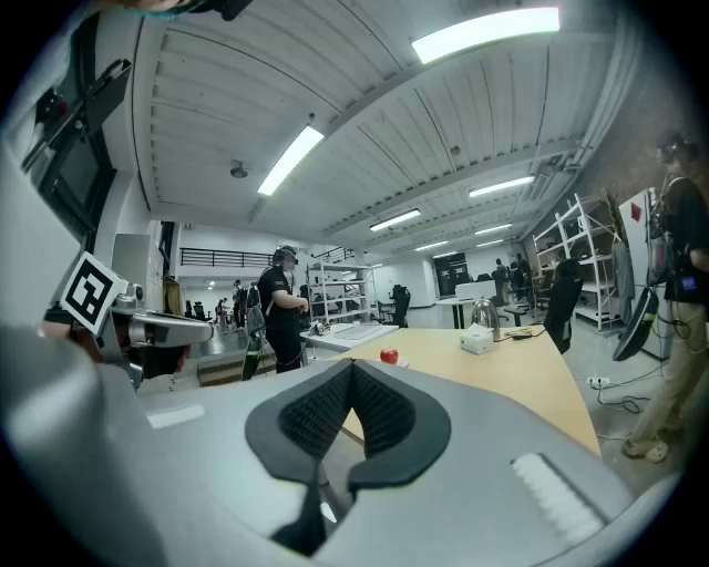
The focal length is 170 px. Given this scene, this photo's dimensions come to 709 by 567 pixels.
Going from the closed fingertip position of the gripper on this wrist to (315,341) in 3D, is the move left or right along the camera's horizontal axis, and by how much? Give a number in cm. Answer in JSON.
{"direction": "left", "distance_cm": 31.1}

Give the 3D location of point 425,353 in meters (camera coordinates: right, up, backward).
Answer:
(0.344, -0.367, -0.738)

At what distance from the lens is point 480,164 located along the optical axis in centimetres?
198.4

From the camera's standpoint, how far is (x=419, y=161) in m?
2.090

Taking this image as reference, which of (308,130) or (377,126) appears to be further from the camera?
(377,126)

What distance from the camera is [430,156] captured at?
6.531 ft

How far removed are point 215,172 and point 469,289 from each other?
412.1 centimetres

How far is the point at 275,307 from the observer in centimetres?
128.7

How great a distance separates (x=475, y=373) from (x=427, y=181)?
3.057 meters

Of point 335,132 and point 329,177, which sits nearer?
point 335,132

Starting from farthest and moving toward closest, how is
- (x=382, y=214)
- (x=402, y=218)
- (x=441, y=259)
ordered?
1. (x=441, y=259)
2. (x=382, y=214)
3. (x=402, y=218)

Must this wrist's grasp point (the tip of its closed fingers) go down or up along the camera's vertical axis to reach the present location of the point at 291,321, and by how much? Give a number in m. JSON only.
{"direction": "down", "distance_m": 0.307}

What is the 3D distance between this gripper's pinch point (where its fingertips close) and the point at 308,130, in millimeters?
1719

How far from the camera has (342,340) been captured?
46.16 inches

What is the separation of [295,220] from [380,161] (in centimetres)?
229.3

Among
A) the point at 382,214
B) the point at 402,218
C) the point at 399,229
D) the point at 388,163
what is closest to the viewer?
the point at 388,163

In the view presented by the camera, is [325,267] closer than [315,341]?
No

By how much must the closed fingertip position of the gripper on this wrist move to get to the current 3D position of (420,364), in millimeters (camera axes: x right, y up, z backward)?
(282, -311, -526)

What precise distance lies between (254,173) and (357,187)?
5.383 feet

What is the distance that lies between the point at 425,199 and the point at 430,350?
339.6 centimetres

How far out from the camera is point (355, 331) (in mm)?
1339

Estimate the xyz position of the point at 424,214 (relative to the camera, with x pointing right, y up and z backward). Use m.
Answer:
(1.775, 1.628, -3.929)

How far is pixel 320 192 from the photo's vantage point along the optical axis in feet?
8.772

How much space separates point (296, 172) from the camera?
209.3 cm

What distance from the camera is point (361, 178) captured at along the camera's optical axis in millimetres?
2452

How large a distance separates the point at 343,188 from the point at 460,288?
256.6 cm

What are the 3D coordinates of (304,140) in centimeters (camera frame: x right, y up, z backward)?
(-45.7, 124.6, -122.4)
